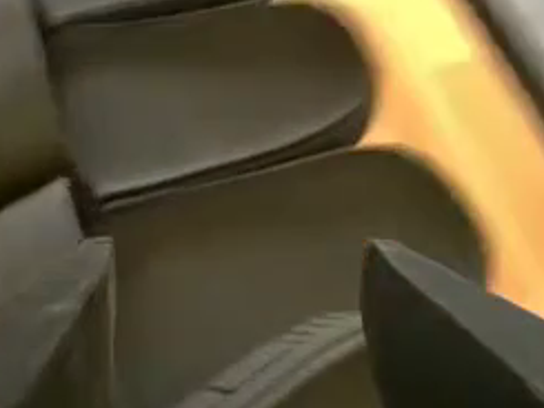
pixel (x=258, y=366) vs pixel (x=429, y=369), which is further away pixel (x=258, y=366)
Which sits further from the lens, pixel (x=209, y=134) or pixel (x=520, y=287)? pixel (x=520, y=287)
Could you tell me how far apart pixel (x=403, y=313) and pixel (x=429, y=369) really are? 0.8 centimeters
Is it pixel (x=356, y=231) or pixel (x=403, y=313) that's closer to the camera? pixel (x=403, y=313)
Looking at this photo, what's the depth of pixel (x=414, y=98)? 51.3 centimeters
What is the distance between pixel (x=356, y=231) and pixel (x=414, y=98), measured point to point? 29.0 centimeters
